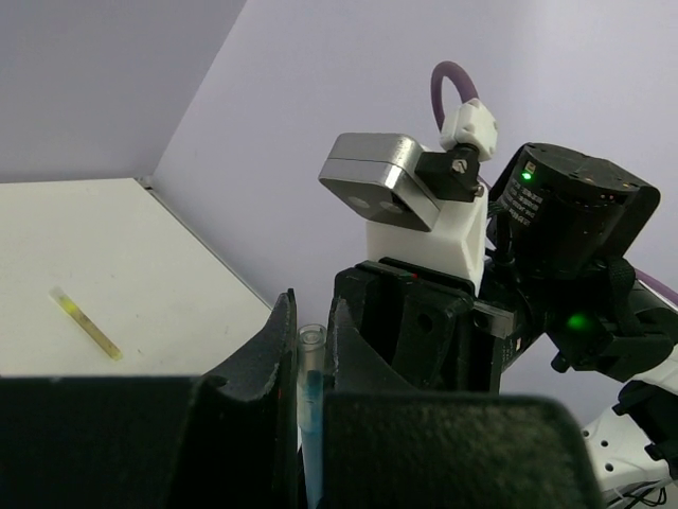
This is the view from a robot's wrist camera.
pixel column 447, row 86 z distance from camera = 64.0 cm
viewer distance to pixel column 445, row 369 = 16.5 cm
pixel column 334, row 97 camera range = 70.4 cm
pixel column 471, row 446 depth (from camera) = 3.1 cm
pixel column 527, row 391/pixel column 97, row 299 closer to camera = pixel column 97, row 299
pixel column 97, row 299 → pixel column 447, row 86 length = 58.9 cm
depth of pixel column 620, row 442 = 41.7 cm
